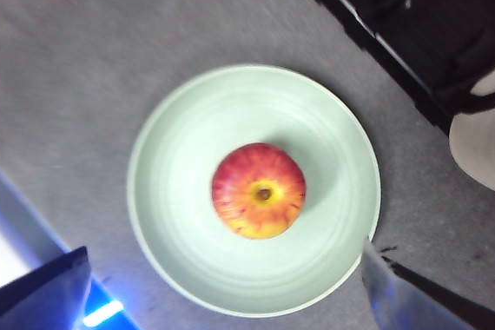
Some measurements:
For the next grasp on the plate at pixel (181, 149), shift left or shift right?
[A] left
[B] right
A
Would moving the gripper 10 centimetres in its pointing direction leave it still before the plate at pixel (181, 149)?
[A] Yes
[B] No
A
Do we move right or left to line up with the apple at pixel (258, 190)?
[A] right
[B] left
A
How far away does the apple at pixel (258, 190) sit from the point where this was shot?
[A] 75 centimetres
[B] 27 centimetres
[C] 53 centimetres
[D] 38 centimetres
B
